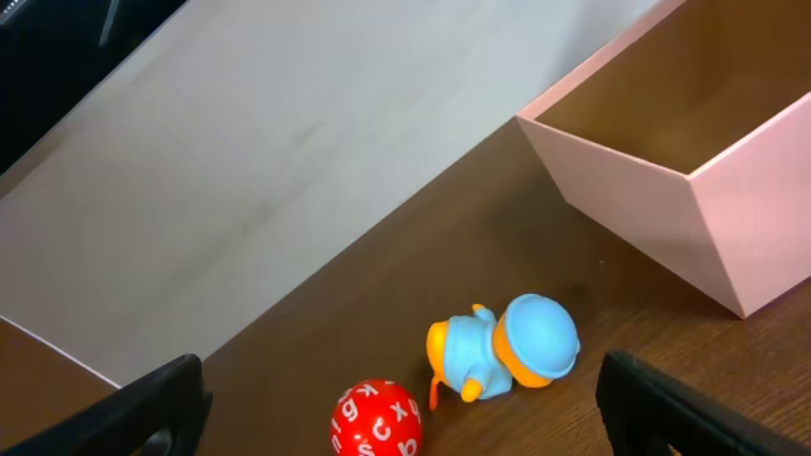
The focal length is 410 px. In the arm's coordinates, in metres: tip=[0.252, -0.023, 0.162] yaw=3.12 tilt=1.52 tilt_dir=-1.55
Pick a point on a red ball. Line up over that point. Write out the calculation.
Red ball: at (375, 416)
Going straight down, the gripper lands: below the image
Error right in the image ≈ -0.111 m
Error up in the image ≈ 0.104 m
Image right, in the arm's axes = (cos(yaw), sin(yaw)) = (cos(3.12), sin(3.12)) = (-1.000, 0.022)
Image up, in the arm's axes = (-sin(yaw), cos(yaw)) = (-0.022, -1.000)
Move = error right × image right + error up × image up = -0.111 × (-1.000, 0.022) + 0.104 × (-0.022, -1.000) = (0.109, -0.106) m
Target = tip + move = (0.252, -0.023) + (0.109, -0.106) = (0.361, -0.129) m
Length of the move = √(0.109² + (-0.106)²) = 0.152 m
Lined up before moving (within 0.02 m)? 0.152 ≥ 0.02, so no
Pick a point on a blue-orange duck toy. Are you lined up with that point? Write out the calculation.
Blue-orange duck toy: at (485, 350)
Going straight down, the gripper lands: below the image
Error right in the image ≈ -0.036 m
Error up in the image ≈ 0.133 m
Image right, in the arm's axes = (cos(yaw), sin(yaw)) = (cos(3.12), sin(3.12)) = (-1.000, 0.022)
Image up, in the arm's axes = (-sin(yaw), cos(yaw)) = (-0.022, -1.000)
Move = error right × image right + error up × image up = -0.036 × (-1.000, 0.022) + 0.133 × (-0.022, -1.000) = (0.033, -0.134) m
Target = tip + move = (0.252, -0.023) + (0.033, -0.134) = (0.285, -0.157) m
Length of the move = √(0.033² + (-0.134)²) = 0.138 m
Lined up (within 0.02 m)? 0.138 ≥ 0.02, so no
